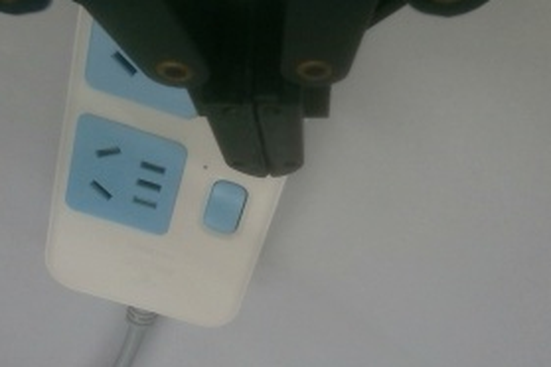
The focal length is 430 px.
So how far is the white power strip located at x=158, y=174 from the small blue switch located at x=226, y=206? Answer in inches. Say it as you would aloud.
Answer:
One inch.
